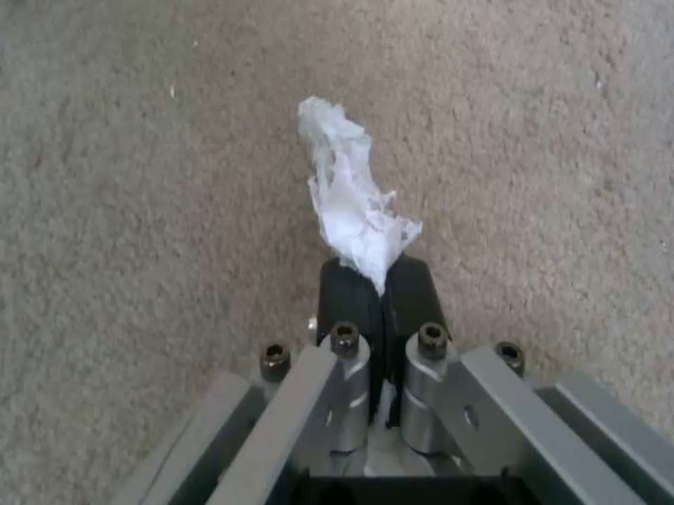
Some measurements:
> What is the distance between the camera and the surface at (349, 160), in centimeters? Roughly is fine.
13 cm
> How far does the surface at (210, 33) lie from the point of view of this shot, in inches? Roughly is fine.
6 in
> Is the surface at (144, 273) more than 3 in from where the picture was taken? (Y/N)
Y
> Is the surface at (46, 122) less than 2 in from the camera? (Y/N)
N
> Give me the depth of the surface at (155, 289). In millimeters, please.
121 mm
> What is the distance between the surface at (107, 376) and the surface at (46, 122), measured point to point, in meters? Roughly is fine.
0.08 m
